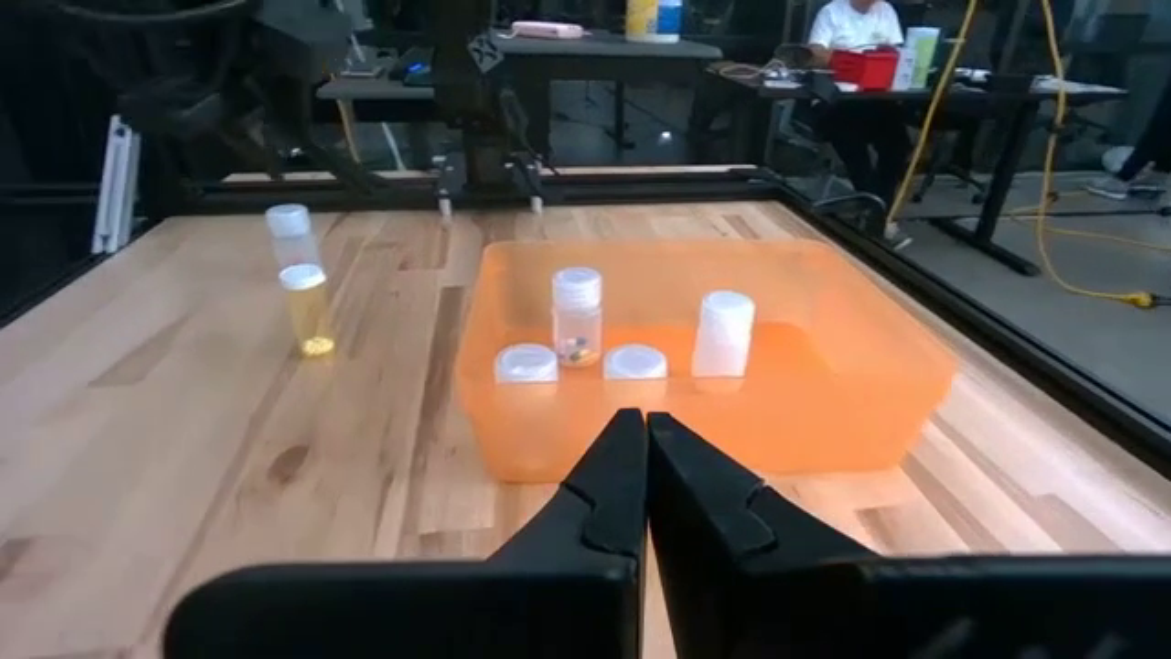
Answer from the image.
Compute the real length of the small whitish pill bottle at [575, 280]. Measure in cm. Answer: Around 6.8 cm long.
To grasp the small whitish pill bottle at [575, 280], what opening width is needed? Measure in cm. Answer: roughly 3.1 cm
